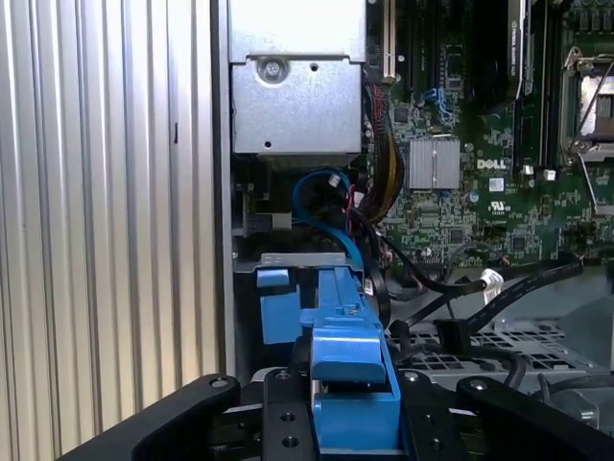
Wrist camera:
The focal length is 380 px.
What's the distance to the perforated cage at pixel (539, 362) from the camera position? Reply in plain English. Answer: The perforated cage at pixel (539, 362) lies at roughly 28.3 cm from the camera.
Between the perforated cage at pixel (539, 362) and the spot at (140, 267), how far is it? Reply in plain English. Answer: A string stretched from the spot at (140, 267) to the perforated cage at pixel (539, 362) would measure 34.3 cm.
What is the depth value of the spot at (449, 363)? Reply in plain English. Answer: The distance from the camera to the spot at (449, 363) is 28.4 cm.
